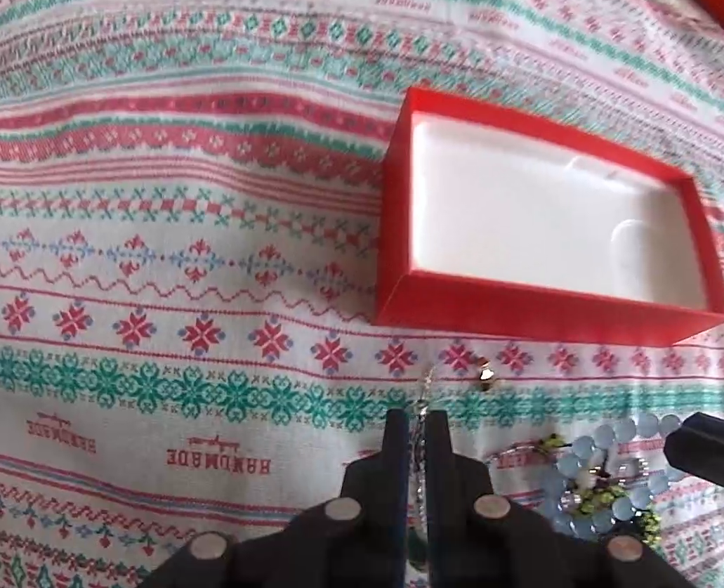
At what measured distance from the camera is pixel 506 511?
2.79 inches

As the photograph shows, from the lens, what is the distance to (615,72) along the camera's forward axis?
0.976 feet

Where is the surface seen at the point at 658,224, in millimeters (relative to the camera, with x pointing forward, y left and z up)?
(197, -163, 41)

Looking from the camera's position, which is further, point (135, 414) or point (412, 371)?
point (412, 371)

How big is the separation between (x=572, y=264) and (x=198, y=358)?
0.165 meters

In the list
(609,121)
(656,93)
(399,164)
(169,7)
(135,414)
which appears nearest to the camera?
(135,414)

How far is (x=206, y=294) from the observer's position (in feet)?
0.560

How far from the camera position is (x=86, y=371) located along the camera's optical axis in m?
0.143

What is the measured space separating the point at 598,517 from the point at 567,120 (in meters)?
0.237

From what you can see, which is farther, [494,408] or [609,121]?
[609,121]

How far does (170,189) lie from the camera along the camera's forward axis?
18.0cm

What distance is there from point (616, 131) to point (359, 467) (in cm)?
30.3

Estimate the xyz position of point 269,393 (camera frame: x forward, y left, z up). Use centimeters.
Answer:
(16.0, 3.6, -3.7)

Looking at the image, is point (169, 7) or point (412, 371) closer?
point (412, 371)

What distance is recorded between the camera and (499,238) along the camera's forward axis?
17.8 cm

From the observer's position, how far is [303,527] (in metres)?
0.072

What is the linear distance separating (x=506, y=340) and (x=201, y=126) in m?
0.187

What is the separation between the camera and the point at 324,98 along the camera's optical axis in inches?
8.61

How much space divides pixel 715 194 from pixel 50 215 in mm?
455

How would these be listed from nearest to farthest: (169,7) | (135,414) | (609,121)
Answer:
(135,414)
(169,7)
(609,121)

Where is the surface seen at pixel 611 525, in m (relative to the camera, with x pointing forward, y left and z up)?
(0.163, -0.120, -0.114)

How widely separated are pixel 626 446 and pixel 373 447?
0.439 feet

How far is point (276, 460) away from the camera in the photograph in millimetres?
154
